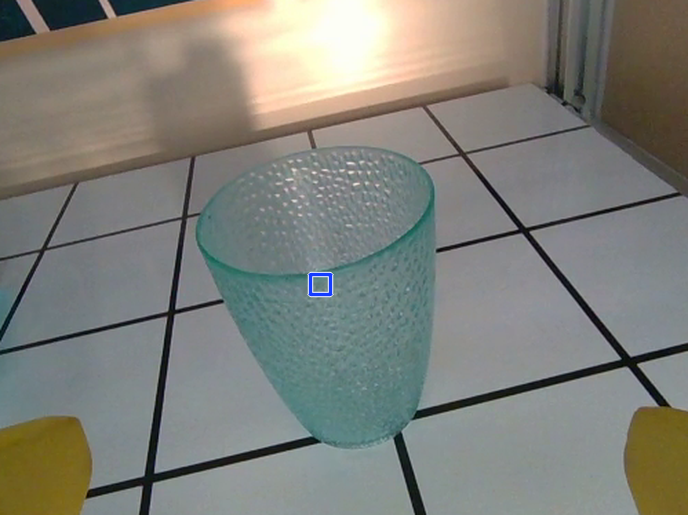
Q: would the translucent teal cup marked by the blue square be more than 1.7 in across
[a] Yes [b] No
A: [a]
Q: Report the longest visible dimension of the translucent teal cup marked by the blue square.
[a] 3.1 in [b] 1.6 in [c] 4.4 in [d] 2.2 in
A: [c]
